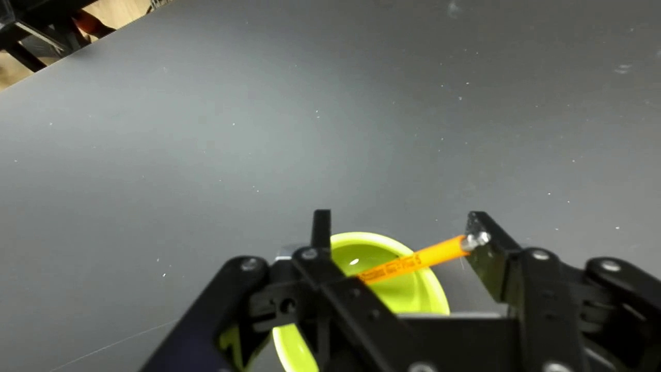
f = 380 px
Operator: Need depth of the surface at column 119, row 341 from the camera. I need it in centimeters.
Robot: 29.9 cm.
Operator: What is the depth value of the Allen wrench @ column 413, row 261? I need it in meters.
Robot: 0.170 m.
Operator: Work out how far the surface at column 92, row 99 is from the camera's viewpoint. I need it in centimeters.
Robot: 32.4 cm.
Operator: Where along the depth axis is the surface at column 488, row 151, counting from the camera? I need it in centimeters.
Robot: 28.1 cm.
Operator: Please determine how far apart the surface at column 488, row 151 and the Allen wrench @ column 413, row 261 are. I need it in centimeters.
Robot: 14.9 cm.
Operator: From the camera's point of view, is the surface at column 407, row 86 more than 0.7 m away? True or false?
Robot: False.
